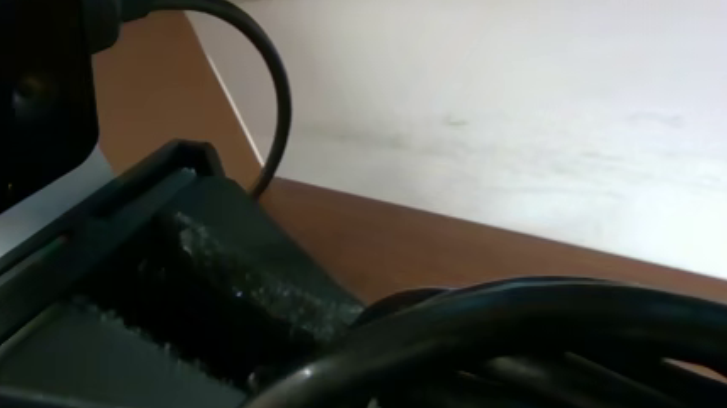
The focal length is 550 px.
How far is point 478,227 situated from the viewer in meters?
0.808

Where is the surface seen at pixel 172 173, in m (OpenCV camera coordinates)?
(-0.052, -0.008, 0.153)

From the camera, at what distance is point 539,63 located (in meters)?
0.593

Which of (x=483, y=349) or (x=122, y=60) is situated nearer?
(x=483, y=349)

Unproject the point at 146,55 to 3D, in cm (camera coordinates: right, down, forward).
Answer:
(-36.8, -25.5, 94.9)

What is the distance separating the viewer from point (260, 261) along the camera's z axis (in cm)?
12.5

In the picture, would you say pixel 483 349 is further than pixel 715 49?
No

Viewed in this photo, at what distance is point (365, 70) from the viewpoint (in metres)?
0.786

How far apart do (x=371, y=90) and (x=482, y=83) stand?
193 millimetres

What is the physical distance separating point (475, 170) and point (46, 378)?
0.698 m

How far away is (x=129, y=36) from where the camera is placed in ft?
3.033

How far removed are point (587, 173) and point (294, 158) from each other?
585 millimetres

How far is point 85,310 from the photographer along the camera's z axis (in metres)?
0.113

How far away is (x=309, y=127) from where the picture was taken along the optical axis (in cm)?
96.8

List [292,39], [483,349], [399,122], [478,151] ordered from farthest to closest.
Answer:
[292,39]
[399,122]
[478,151]
[483,349]

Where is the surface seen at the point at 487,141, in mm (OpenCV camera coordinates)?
(163, -82, 713)

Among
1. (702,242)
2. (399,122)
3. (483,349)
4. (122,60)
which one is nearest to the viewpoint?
(483,349)

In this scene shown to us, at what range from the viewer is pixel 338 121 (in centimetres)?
90.1

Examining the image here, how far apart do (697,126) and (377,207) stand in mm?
526

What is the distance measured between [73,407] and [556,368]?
79mm

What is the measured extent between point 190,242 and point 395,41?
631 millimetres

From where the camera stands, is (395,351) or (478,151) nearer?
(395,351)

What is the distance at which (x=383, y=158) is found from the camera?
880mm
